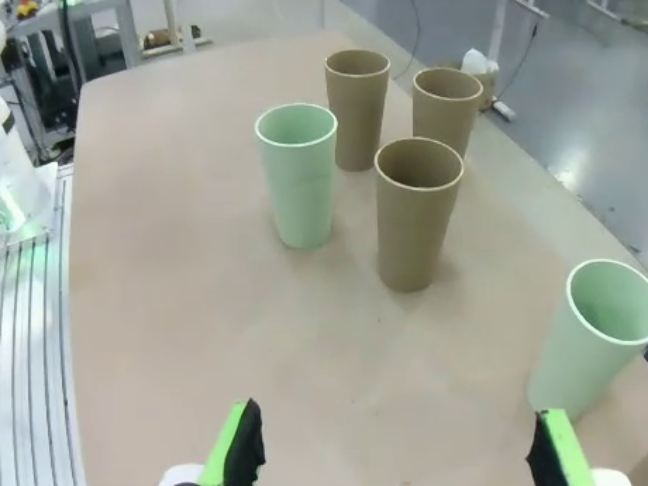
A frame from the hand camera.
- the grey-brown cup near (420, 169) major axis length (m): 0.168
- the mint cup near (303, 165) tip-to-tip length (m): 0.171
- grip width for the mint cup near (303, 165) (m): 0.076
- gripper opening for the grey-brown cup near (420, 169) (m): 0.072
